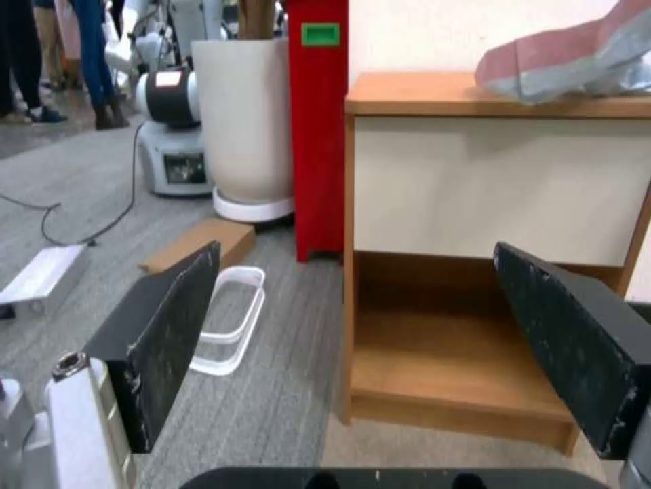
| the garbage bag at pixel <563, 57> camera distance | 31 centimeters |
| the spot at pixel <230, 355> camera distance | 75 centimeters |
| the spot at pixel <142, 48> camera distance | 160 centimeters |
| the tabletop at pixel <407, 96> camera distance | 41 centimeters |
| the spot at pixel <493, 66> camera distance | 35 centimeters |
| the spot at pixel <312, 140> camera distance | 92 centimeters |
